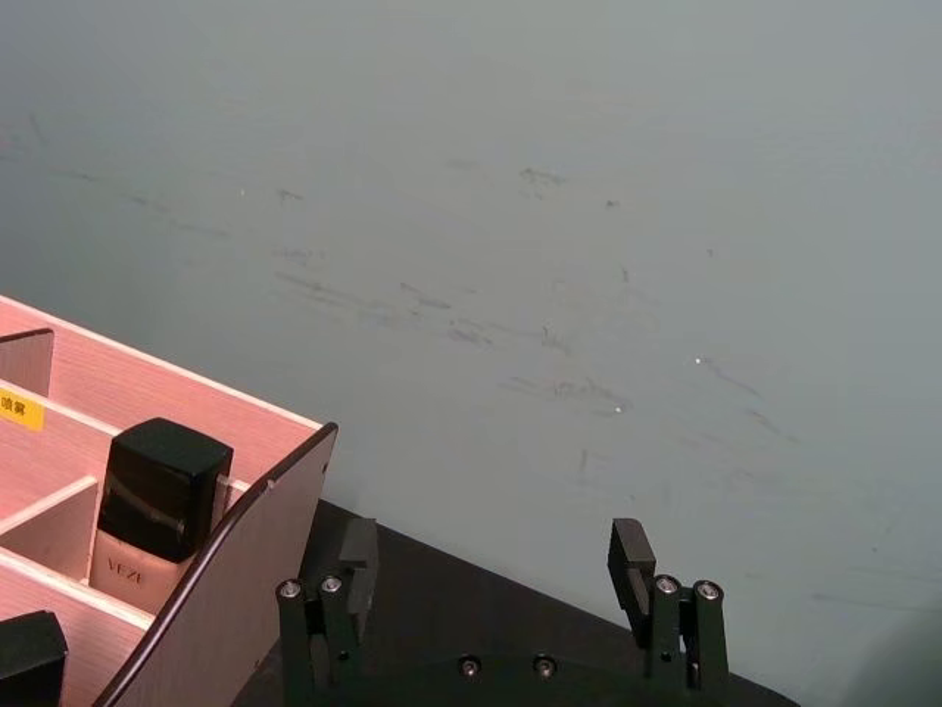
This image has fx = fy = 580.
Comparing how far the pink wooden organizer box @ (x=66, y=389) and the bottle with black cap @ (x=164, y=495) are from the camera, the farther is the pink wooden organizer box.
